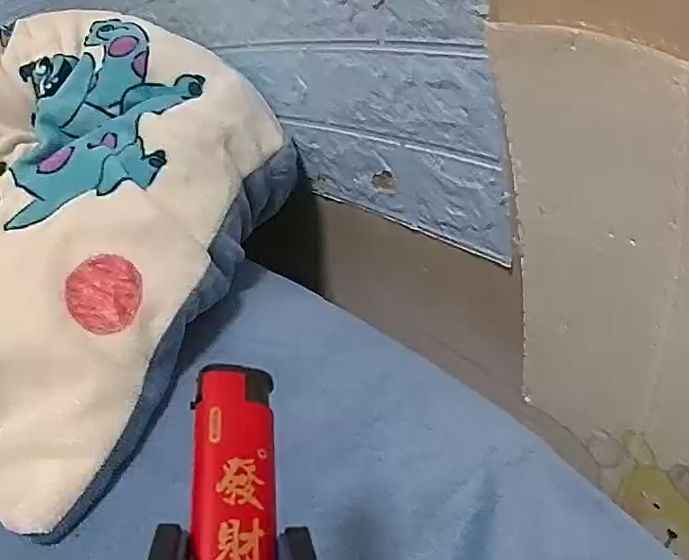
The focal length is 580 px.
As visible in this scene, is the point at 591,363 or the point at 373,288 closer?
the point at 591,363

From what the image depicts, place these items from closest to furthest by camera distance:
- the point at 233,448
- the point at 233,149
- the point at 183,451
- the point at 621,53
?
the point at 233,448, the point at 621,53, the point at 183,451, the point at 233,149

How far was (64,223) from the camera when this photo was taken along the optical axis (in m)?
0.370

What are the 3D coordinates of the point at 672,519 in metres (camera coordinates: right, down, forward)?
(0.255, 0.160, 0.359)

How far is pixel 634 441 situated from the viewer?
0.374 metres

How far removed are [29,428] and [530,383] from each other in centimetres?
36.9

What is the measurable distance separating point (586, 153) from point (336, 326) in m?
0.203

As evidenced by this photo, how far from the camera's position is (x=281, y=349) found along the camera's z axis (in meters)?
0.377

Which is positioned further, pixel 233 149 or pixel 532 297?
pixel 233 149

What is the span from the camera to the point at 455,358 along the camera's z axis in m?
0.527

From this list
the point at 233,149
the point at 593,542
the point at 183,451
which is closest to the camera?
the point at 593,542

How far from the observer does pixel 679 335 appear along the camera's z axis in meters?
0.310

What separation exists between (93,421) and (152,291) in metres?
0.092

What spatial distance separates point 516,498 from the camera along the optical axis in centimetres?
24.4

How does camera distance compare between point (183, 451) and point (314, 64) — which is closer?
point (183, 451)

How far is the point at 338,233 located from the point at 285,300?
0.567ft

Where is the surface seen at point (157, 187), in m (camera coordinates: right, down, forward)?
(-0.136, -0.071, 0.413)

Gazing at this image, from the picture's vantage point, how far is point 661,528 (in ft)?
1.216

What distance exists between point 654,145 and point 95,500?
1.194 feet

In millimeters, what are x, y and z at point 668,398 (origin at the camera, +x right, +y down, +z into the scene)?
(217, 65, 334)

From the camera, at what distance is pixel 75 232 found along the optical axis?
0.363 meters

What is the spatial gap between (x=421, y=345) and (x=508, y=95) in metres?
0.291

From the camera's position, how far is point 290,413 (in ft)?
1.047
